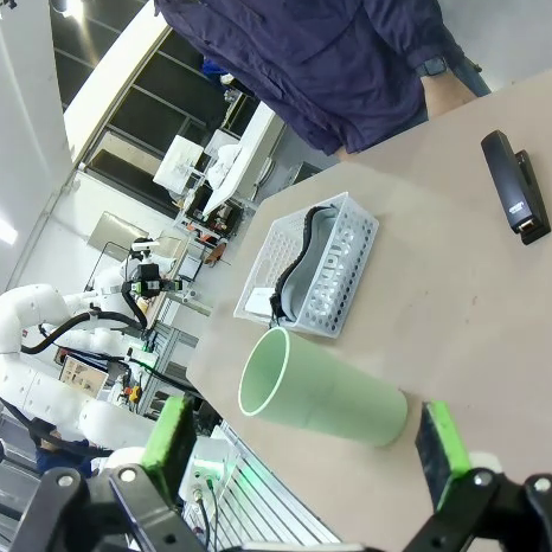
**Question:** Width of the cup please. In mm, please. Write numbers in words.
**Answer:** Seventy-four millimetres

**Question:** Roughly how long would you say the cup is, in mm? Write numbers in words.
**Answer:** One hundred seventy-four millimetres

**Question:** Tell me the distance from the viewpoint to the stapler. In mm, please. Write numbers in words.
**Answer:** Three hundred fifty-five millimetres

